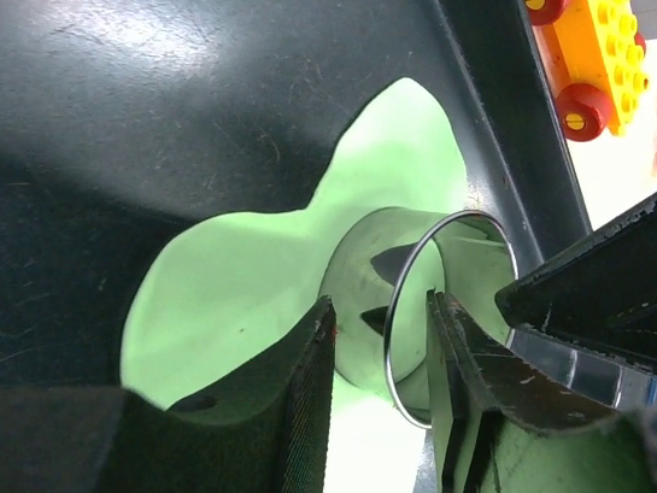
> checking depth order, point (47, 350) or point (591, 59) nearer the camera?
(A) point (591, 59)
(B) point (47, 350)
B
> checking depth order, point (470, 241) or point (9, 37) nearer the camera?
(A) point (9, 37)
(B) point (470, 241)
A
> checking depth order, point (462, 316) or point (441, 165) nearer the camera?
(A) point (441, 165)
(B) point (462, 316)
B
> Camera-to-point (98, 229) range?
(A) 3.0 cm
(B) 1.4 cm
(C) 13.0 cm
(D) 6.2 cm
C
> Report the point-to-point distance between point (98, 229) and point (9, 37).
(A) 4.4 cm
(B) 7.3 cm
(C) 12.1 cm
A
> Point (441, 165) and point (47, 350): distance?
(A) 6.6 cm
(B) 14.1 cm
B
> dist point (470, 241) to point (462, 316)?
(A) 6.9 cm
(B) 1.9 cm
(C) 3.7 cm
A
